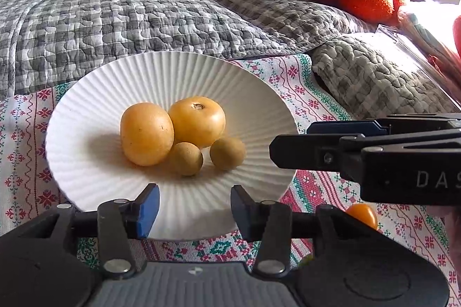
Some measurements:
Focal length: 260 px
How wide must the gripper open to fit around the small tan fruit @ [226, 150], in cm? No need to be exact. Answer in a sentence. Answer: The real width of the small tan fruit @ [226, 150] is roughly 3 centimeters.
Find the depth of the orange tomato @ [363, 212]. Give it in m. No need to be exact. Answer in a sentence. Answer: Looking through the camera, the orange tomato @ [363, 212] is about 0.17 meters away.
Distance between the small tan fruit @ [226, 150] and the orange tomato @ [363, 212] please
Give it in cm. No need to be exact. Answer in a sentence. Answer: The estimated distance from the orange tomato @ [363, 212] to the small tan fruit @ [226, 150] is 13 centimeters.
